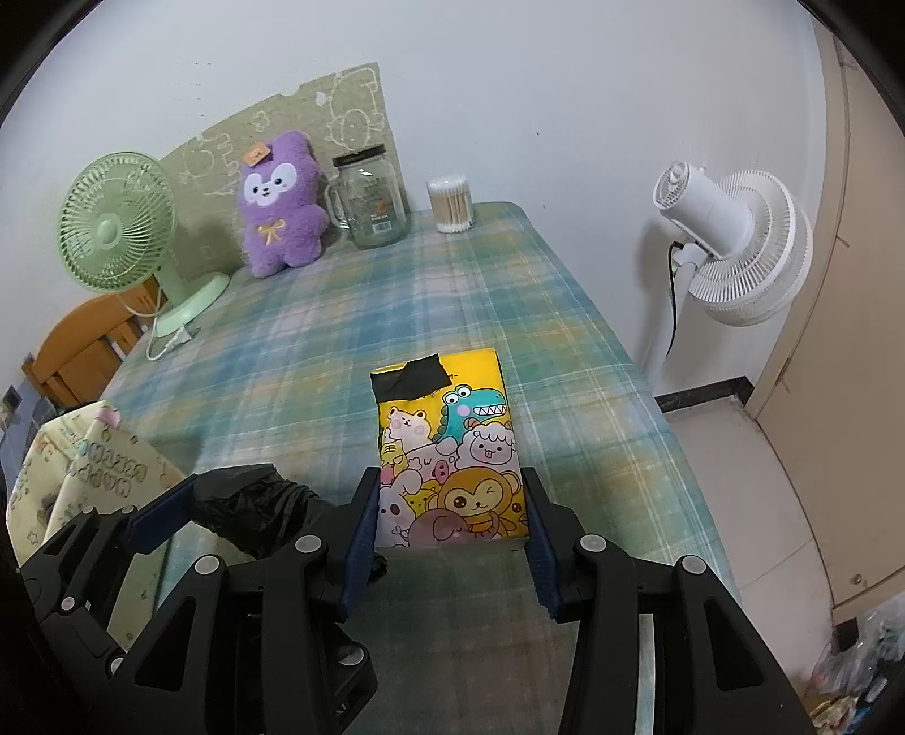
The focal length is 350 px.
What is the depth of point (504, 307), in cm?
29.3
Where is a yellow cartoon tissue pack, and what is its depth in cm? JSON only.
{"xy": [450, 453], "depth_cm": 11.1}
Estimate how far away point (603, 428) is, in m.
0.19
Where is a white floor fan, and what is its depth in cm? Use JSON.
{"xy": [730, 249], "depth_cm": 37.4}
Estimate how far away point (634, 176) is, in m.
0.48
